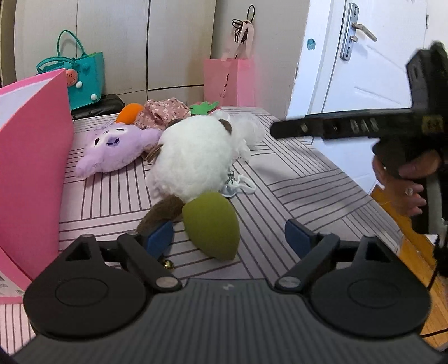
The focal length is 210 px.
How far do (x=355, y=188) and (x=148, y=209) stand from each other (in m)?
0.26

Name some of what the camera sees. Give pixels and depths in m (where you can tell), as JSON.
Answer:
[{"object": "table", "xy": [294, 179], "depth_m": 0.252}, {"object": "lilac plush", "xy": [115, 148], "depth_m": 0.199}, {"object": "large white plush", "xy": [196, 157], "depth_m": 0.163}, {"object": "open pink box", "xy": [37, 157]}]

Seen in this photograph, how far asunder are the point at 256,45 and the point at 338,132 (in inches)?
27.69

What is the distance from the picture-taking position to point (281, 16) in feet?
1.71

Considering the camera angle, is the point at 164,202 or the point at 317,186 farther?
the point at 317,186

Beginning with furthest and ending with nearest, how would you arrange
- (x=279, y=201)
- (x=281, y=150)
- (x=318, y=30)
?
(x=318, y=30)
(x=281, y=150)
(x=279, y=201)

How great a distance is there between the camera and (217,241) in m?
0.14

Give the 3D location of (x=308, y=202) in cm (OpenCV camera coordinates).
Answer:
(9.1, 3.2, 21.9)

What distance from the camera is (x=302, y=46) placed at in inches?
19.36

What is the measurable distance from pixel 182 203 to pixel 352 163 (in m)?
1.02

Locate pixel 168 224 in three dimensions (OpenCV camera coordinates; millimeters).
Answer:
(-40, 35, 136)

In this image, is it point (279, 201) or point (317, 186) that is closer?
point (279, 201)

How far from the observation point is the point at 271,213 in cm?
20.0

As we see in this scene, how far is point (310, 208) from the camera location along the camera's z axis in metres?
0.21

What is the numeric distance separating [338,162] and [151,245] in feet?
3.09

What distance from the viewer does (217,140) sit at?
17.5cm

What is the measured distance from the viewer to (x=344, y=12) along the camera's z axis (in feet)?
1.43

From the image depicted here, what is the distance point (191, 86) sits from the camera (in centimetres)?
107.1
